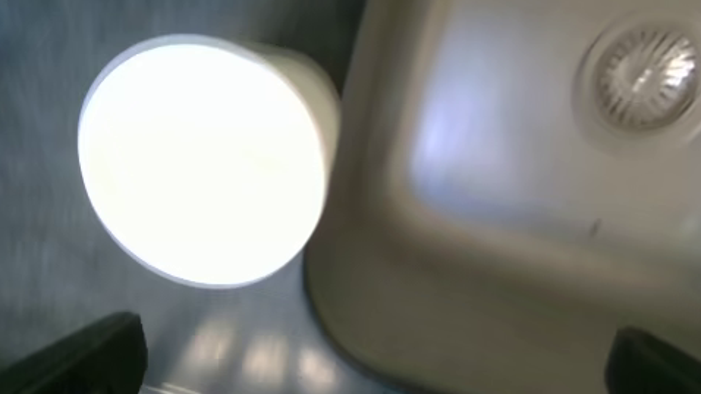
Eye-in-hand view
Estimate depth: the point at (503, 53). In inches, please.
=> 8.0 in
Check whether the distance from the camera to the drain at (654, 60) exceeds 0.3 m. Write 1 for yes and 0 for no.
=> 0
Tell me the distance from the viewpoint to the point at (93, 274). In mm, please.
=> 262 mm
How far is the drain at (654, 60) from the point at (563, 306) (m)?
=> 0.122 m
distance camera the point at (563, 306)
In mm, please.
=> 235 mm
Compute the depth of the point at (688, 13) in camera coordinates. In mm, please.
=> 189 mm
